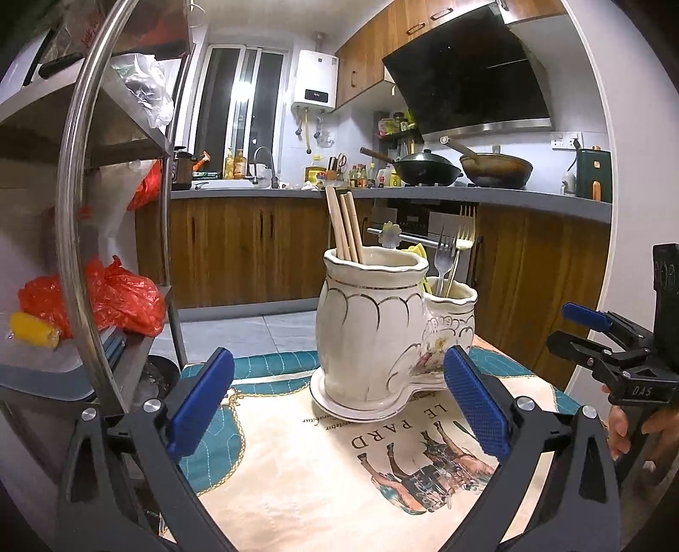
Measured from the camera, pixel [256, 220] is 1.45 metres away.
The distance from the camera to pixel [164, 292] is 0.64 metres.
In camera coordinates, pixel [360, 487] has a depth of 0.15 metres.
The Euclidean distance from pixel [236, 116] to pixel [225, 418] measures 2.29 metres.
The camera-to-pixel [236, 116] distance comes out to 1.77 metres.
